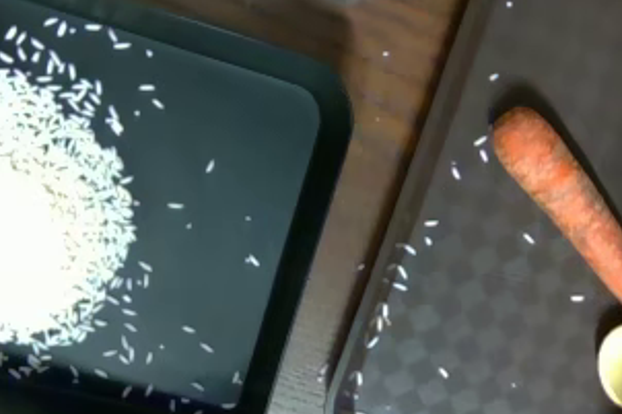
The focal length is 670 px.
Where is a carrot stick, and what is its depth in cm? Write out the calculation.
Position in the image: (542, 165)
Opposite edges: (564, 233), (604, 200)
Span in pixels = sqrt((604 - 564)^2 + (233 - 200)^2) = 52 px
Physical span: about 2.3 cm
Distance = focal length * physical span / span in pixels = 670 * 2.3 / 52 = 29.6 cm
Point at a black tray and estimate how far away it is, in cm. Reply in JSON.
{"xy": [254, 114], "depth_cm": 29.8}
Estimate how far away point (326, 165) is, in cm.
30.3
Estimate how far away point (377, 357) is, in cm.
32.4
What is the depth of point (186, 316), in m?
0.312
